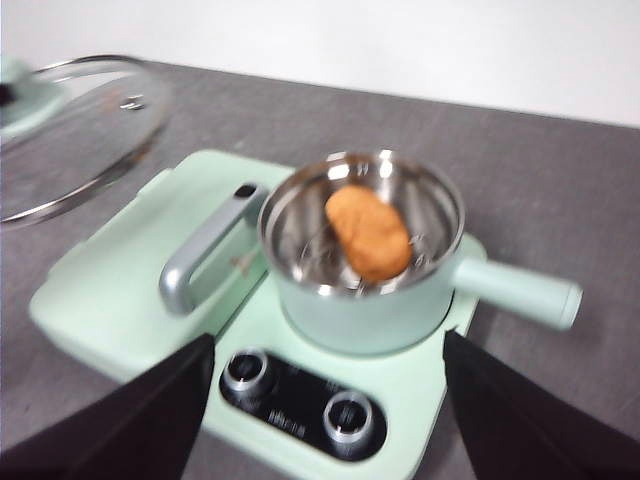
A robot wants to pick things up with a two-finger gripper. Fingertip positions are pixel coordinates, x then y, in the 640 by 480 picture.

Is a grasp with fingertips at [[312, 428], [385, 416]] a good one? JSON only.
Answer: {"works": true}

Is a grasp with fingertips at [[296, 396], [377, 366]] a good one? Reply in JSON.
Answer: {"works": false, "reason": "misses"}

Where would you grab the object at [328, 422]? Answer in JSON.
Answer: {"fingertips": [[311, 429], [387, 416]]}

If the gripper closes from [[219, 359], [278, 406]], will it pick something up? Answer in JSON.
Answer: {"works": true}

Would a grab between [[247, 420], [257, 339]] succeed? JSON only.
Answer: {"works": false, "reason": "blocked"}

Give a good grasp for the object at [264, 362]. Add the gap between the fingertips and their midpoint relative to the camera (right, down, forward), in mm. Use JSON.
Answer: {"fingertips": [[229, 341], [277, 419]], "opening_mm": 81, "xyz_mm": [-59, 108, 349]}

